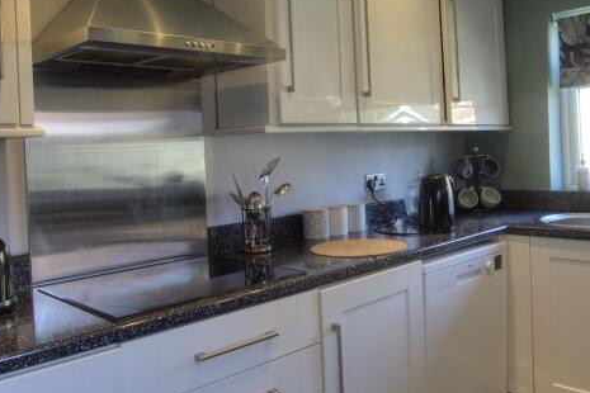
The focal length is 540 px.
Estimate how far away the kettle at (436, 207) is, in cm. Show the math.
Opposite edges: (435, 173), (435, 234)
Physical span ~ 27.3 cm
Apparent span = 234 - 173 = 61 px
Depth = focal length * physical span / apparent span = 540 * 27.3 / 61 = 241.7 cm
